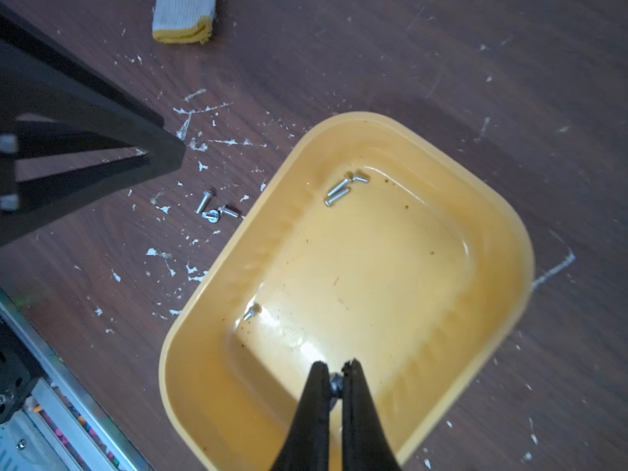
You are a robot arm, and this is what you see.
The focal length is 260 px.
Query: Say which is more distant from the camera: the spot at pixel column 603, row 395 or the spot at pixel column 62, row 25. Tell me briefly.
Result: The spot at pixel column 62, row 25 is the farther one.
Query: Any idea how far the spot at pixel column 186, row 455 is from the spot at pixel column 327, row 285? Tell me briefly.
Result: That's roughly 0.207 m.
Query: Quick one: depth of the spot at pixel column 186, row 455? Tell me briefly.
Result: Depth: 0.263 m.
